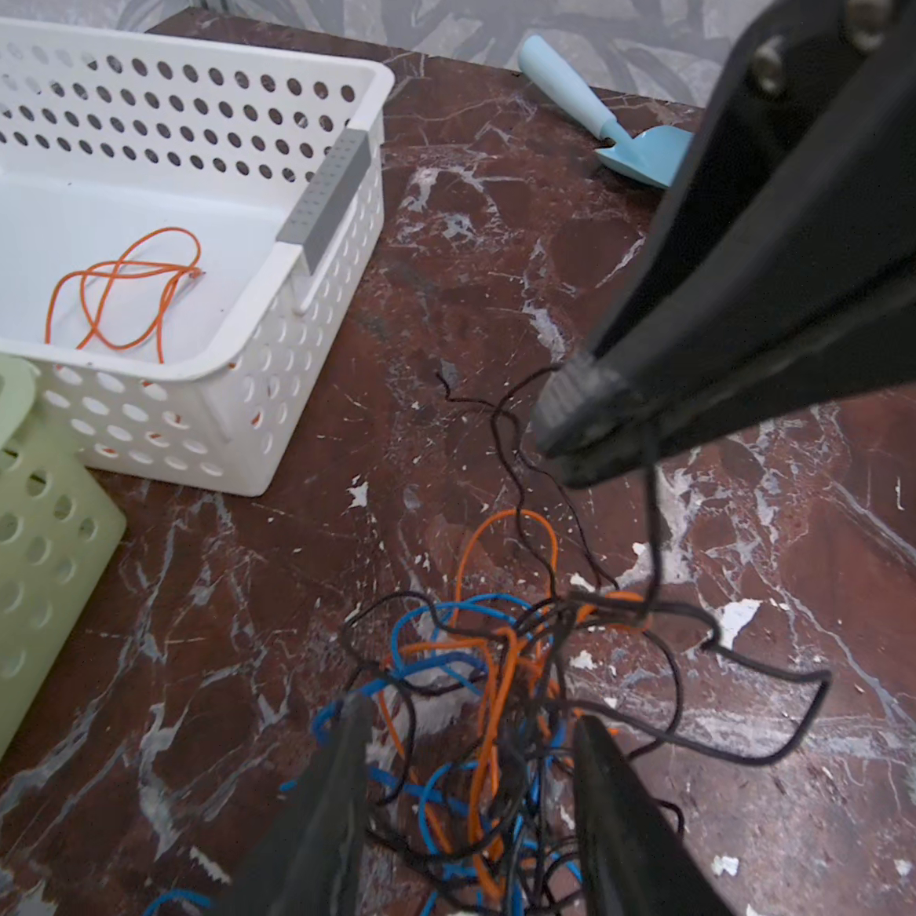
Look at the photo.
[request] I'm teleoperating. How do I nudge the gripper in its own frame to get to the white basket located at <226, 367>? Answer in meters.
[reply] Go 0.080m to the left, 0.031m up and 0.101m forward.
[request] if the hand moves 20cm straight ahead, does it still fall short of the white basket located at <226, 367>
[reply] No.
